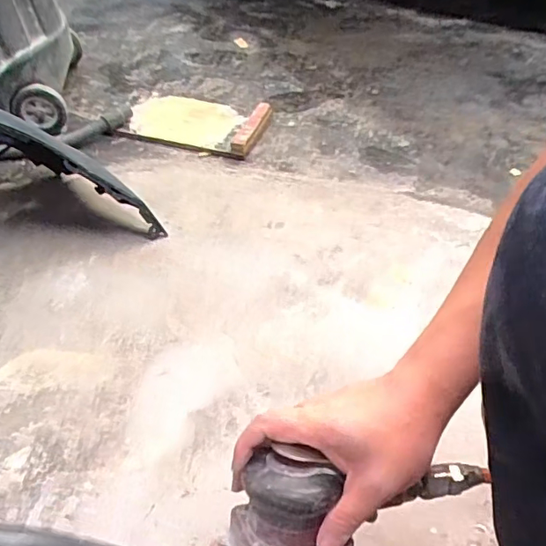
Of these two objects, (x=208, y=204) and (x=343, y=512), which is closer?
(x=343, y=512)

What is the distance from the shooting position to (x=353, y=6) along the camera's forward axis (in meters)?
2.284

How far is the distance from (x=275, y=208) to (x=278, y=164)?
24.7cm

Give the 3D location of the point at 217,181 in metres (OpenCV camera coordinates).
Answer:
(-0.127, -0.211, 1.223)

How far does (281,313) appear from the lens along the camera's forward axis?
814 millimetres

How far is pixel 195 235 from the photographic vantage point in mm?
1000

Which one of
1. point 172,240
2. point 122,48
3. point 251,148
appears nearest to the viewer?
point 172,240

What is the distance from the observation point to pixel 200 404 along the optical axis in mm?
667

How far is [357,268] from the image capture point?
0.912m

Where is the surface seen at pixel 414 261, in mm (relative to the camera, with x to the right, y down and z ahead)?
(252, -20, 942)

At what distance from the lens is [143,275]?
912 millimetres

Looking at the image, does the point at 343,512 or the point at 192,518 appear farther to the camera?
the point at 192,518

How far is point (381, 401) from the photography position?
348mm

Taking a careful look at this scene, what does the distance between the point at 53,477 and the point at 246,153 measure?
0.920 m

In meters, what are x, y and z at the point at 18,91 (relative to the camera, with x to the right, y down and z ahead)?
(-0.687, -0.491, 1.428)

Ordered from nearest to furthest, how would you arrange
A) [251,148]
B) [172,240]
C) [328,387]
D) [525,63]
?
[328,387]
[172,240]
[251,148]
[525,63]

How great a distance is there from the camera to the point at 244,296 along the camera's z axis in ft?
2.782

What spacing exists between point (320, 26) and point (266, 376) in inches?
71.01

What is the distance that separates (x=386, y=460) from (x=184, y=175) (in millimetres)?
1038

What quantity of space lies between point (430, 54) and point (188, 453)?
1.704m

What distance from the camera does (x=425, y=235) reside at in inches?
39.88

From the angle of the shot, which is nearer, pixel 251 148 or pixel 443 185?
pixel 443 185

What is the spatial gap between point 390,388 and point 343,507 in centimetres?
8.1
